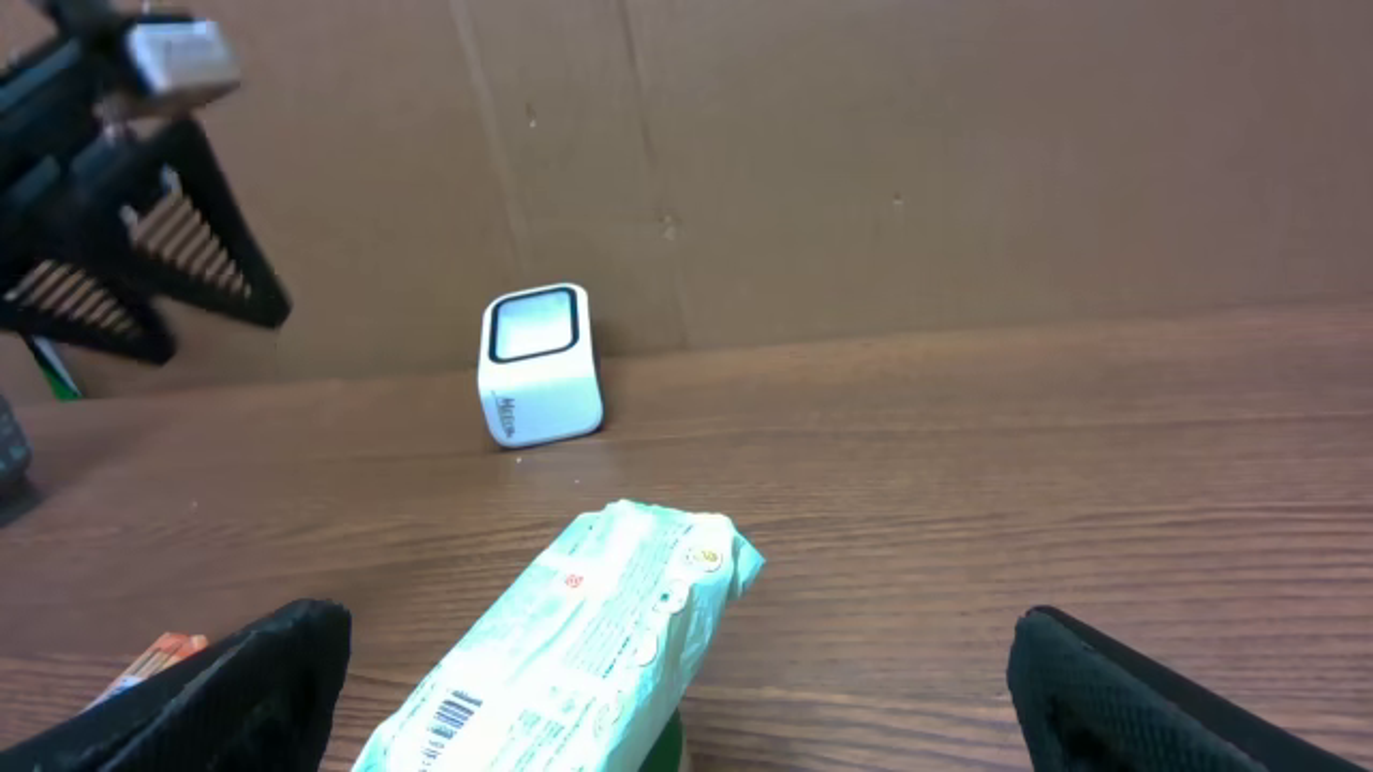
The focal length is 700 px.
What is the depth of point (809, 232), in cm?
59.0
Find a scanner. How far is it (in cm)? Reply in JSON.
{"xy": [537, 367], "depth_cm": 52.5}
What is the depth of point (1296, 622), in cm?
28.7
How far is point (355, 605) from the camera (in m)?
0.407
